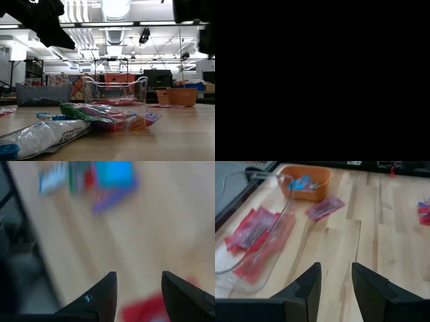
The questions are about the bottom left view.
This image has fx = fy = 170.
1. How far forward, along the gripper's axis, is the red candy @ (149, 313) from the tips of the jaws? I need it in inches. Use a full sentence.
Along the gripper's pointing direction, the red candy @ (149, 313) lies ahead of the fingertips by 2.7 in.
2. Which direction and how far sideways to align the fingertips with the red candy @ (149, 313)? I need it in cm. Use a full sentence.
The left/right displacement of the red candy @ (149, 313) relative to the tool tip is 1.6 cm right.
